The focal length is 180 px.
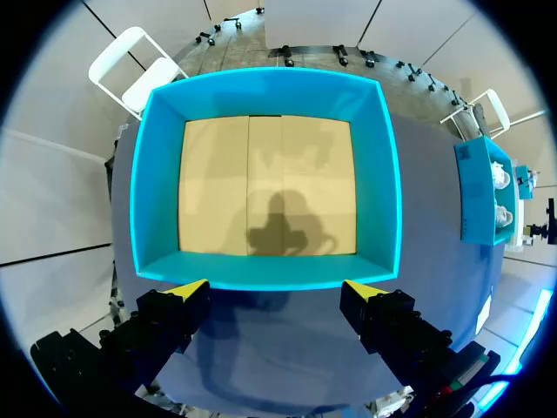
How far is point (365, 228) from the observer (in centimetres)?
30.6

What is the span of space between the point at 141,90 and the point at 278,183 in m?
1.130

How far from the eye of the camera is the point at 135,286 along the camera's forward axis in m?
0.340

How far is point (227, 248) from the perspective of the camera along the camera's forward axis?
34.0cm

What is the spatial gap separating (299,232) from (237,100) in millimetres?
270

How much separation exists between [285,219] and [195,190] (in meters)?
0.187

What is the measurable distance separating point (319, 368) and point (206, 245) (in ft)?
1.397

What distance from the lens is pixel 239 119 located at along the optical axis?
1.106 ft

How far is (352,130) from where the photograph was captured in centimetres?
33.0

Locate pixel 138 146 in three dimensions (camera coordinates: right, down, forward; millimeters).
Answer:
(-203, -98, 202)

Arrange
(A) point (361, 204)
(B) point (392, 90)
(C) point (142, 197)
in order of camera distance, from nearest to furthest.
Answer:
1. (C) point (142, 197)
2. (A) point (361, 204)
3. (B) point (392, 90)

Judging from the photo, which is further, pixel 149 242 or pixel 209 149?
pixel 209 149

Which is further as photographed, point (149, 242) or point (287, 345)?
point (287, 345)

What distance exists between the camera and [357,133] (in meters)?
0.311

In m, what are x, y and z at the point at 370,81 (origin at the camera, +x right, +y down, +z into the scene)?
(0.144, -0.203, 0.202)

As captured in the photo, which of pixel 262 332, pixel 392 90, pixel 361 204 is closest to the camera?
pixel 361 204

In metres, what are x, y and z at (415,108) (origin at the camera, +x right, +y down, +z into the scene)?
(1.304, -0.986, 1.145)

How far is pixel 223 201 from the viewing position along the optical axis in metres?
0.340

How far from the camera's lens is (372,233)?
27.5cm

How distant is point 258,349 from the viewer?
13.53 inches

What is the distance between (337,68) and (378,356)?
1829mm

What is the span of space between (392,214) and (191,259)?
323mm

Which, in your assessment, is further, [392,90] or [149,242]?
[392,90]
